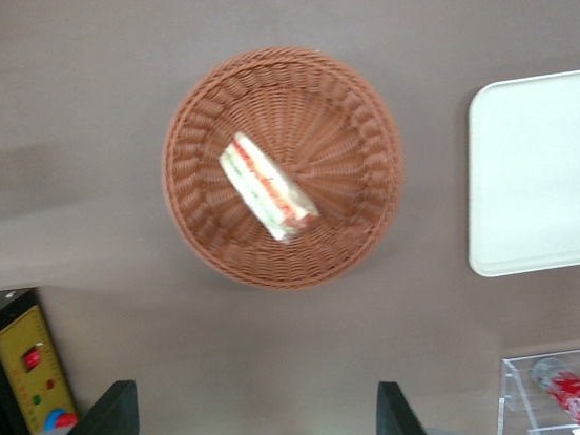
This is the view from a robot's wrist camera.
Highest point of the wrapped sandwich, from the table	0.12 metres
